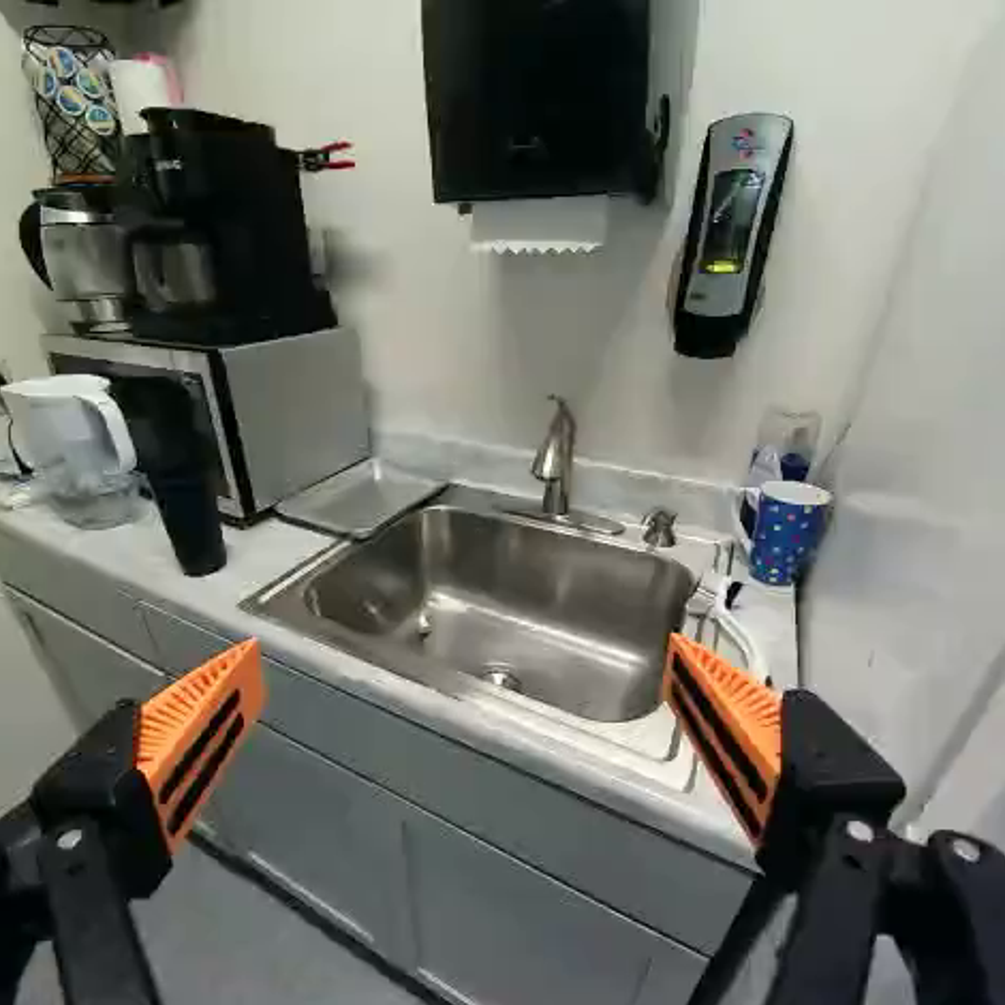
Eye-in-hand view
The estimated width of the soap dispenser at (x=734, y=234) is 10.6 cm.
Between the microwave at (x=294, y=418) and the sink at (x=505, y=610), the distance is 54.8 cm.
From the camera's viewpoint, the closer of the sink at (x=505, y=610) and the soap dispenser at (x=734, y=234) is the soap dispenser.
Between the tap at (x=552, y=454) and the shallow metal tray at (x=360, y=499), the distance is 39.4 cm.
